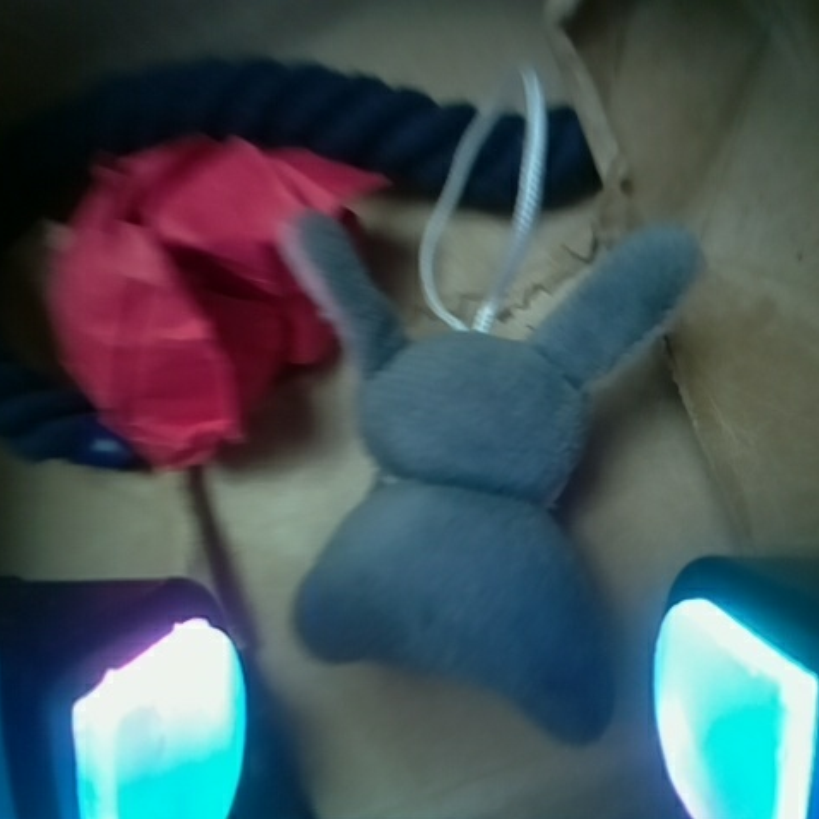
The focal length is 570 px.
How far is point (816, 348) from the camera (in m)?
0.101
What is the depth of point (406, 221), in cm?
12.1
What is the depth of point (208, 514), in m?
0.122
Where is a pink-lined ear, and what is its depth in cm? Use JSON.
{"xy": [322, 259], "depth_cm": 8.7}
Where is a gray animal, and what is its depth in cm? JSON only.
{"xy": [451, 576], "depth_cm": 8.2}
